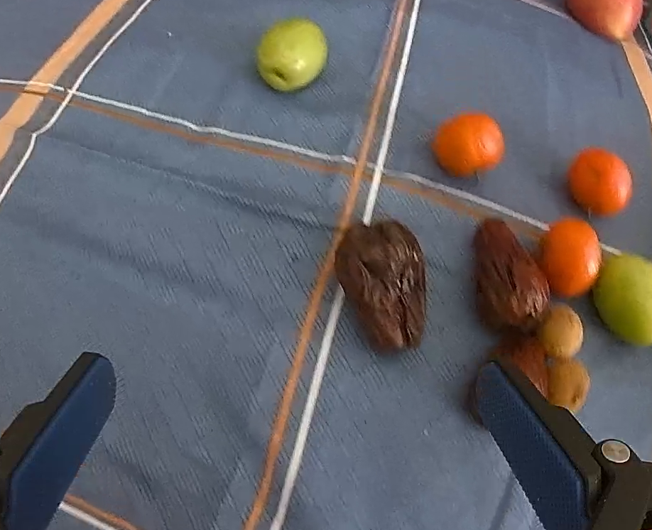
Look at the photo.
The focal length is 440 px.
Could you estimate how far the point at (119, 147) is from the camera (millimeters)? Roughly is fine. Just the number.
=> 217
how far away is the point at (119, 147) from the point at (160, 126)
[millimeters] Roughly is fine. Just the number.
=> 26
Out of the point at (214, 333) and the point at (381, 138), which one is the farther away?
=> point at (381, 138)
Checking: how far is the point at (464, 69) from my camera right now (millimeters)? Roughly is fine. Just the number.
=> 255
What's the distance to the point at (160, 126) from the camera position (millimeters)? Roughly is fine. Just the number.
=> 224
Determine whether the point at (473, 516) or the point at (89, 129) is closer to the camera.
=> point at (473, 516)
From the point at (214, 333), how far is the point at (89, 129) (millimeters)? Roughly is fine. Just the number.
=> 146
